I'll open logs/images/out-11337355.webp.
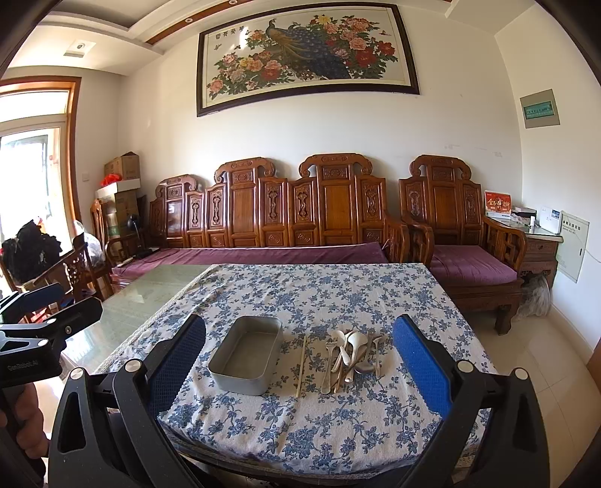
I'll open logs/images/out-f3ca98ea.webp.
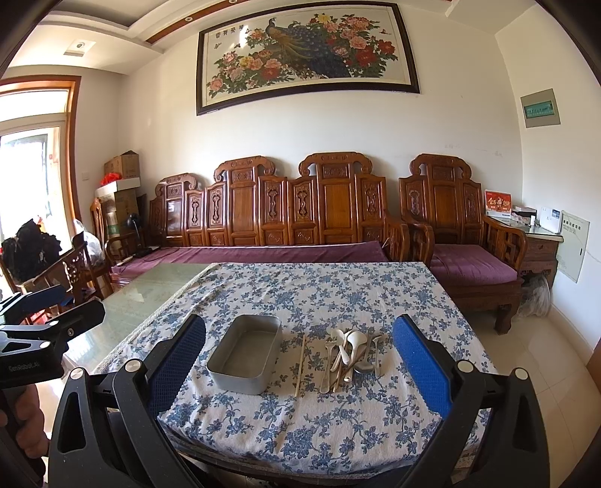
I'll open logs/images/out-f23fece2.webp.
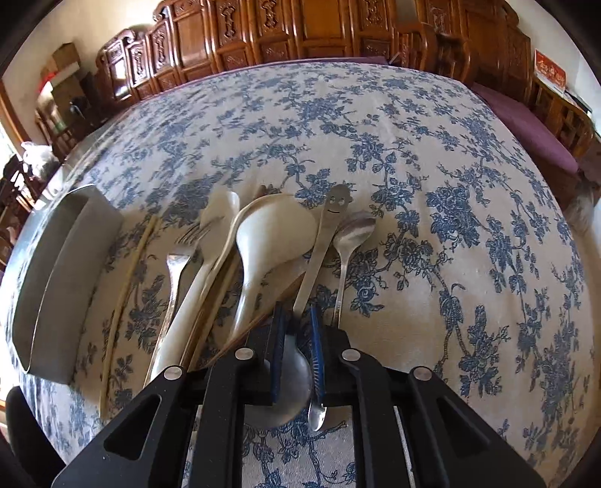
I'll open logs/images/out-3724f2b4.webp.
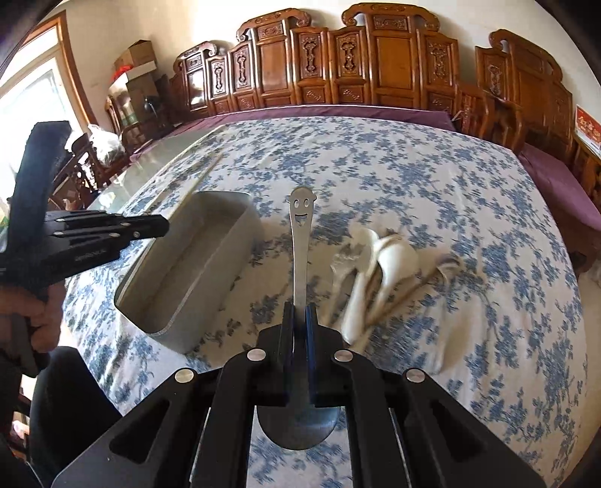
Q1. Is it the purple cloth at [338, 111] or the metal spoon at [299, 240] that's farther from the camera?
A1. The purple cloth

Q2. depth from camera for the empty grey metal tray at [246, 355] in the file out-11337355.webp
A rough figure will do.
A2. 51 centimetres

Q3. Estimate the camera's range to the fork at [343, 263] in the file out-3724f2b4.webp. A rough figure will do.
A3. 26 centimetres

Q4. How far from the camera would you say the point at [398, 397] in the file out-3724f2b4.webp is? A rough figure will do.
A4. 6 centimetres

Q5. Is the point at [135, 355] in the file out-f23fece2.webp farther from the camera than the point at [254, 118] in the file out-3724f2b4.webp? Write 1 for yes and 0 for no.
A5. 0

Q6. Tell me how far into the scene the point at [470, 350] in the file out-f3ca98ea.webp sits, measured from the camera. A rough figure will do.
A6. 41 centimetres

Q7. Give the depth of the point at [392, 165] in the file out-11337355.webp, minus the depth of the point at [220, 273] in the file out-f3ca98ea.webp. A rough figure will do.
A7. 56 centimetres

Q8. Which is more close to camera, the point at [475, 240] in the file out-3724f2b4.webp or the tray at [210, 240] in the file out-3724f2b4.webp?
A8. The point at [475, 240] in the file out-3724f2b4.webp

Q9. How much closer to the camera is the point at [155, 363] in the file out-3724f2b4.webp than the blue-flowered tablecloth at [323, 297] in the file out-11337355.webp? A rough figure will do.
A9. 54 centimetres

